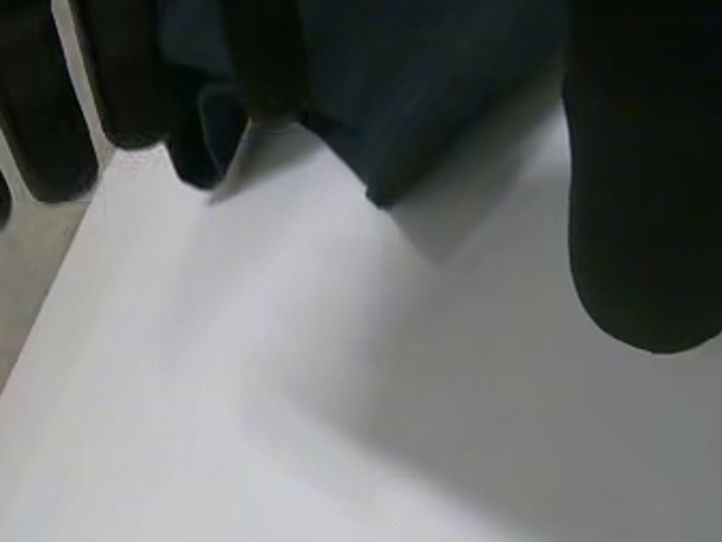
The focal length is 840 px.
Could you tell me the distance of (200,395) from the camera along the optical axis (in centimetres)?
30.6

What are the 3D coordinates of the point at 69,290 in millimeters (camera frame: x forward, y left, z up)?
(551, 198, -13)

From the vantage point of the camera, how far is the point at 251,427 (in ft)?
0.875

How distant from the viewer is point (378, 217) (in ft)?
0.864

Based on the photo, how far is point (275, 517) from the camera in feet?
0.765

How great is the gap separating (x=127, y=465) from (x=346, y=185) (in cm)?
14.8

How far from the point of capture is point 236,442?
0.270 m

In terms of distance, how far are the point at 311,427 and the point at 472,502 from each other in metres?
0.069

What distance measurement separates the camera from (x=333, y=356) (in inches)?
9.75

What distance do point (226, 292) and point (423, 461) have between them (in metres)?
0.152

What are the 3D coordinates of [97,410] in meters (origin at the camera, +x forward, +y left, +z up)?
(0.395, 0.128, -0.068)

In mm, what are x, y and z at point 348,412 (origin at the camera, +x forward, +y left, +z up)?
(230, 4, -39)

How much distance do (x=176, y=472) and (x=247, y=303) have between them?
2.63 inches

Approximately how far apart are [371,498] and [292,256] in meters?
0.113

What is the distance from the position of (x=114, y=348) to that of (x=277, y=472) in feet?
0.658

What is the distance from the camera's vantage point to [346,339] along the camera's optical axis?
0.247m

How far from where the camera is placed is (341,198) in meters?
0.287

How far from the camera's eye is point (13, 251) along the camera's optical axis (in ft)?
1.946
